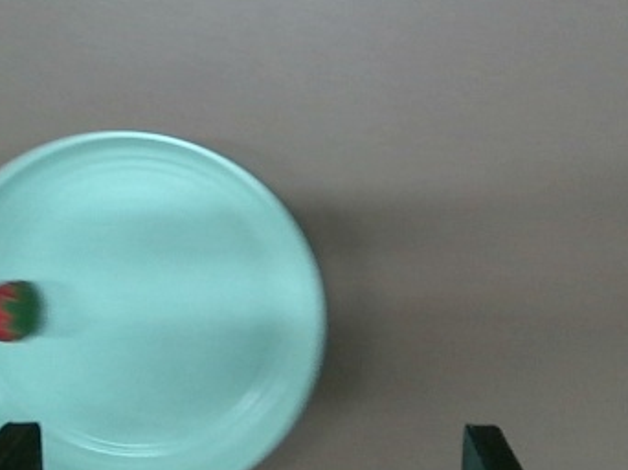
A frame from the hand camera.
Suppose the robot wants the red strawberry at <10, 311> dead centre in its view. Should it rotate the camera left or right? left
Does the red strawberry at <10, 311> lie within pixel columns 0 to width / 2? yes
